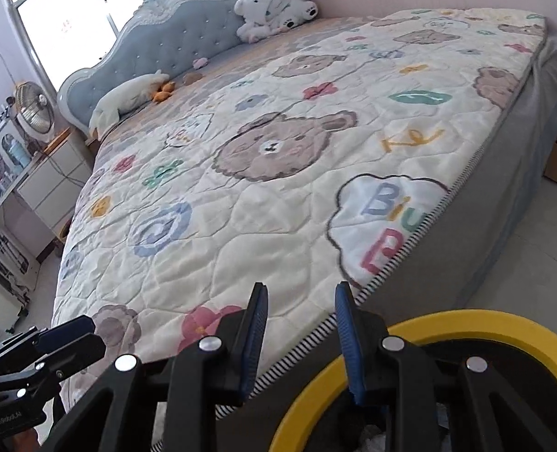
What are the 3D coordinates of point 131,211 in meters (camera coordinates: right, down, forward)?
(-0.265, -0.024, 0.460)

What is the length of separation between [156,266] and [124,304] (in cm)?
6.3

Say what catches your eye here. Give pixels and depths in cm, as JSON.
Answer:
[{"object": "bin", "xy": [484, 325], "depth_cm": 17.2}]

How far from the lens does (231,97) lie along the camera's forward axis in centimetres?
74.7

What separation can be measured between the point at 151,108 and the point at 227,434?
154.6 centimetres

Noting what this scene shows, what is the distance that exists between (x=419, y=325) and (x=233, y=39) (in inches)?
95.01

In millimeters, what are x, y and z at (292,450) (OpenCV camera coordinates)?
(6, 176, 169)

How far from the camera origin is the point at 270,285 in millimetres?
256

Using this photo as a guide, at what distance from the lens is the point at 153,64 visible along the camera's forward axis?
69.09 inches

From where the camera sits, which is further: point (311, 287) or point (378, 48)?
point (378, 48)

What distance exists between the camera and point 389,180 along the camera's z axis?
0.285 m

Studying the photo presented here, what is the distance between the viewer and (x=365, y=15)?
4.804ft

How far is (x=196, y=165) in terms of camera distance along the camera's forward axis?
1.609 feet

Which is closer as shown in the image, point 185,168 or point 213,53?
point 185,168

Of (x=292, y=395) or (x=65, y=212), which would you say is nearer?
(x=292, y=395)

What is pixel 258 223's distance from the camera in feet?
1.030

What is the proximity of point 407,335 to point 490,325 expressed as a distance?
0.072 meters

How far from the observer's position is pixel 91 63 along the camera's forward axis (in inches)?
66.28
